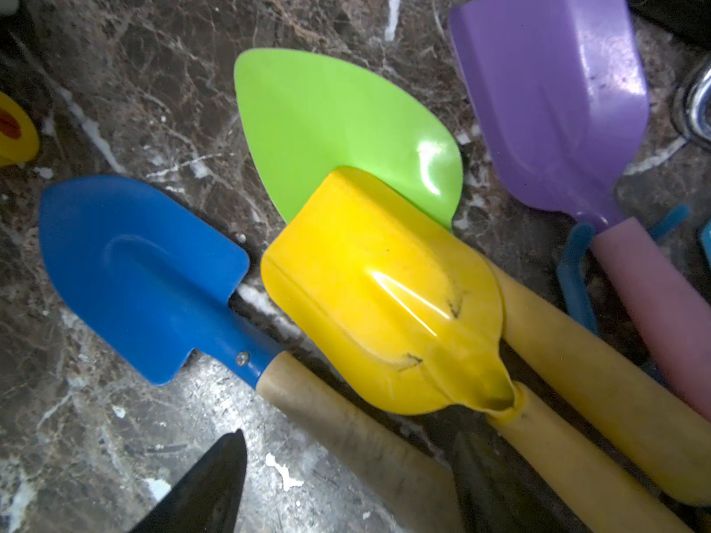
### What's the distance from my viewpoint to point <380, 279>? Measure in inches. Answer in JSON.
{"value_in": 4.2}

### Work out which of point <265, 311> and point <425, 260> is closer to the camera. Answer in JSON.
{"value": "point <425, 260>"}

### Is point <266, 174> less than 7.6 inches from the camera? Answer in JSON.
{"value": true}

